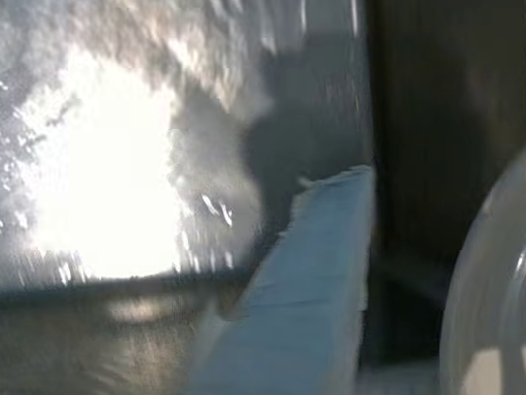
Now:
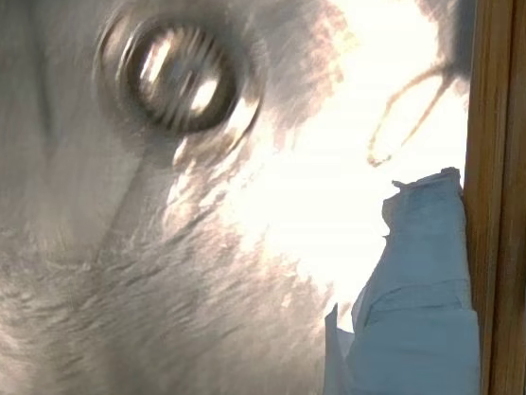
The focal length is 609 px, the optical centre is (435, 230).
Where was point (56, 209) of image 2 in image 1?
out of view
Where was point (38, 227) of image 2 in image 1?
out of view
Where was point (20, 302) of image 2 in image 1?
out of view
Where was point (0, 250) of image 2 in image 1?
out of view
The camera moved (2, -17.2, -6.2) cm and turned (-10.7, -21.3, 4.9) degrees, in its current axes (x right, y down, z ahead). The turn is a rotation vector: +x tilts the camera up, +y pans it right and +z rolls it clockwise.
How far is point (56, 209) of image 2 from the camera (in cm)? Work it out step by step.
Same point in image 1: out of view, so can't triangulate
Depth by eye ≈ 45.7 cm
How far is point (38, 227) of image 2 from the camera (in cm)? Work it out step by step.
Same point in image 1: out of view, so can't triangulate
Depth by eye ≈ 45.9 cm
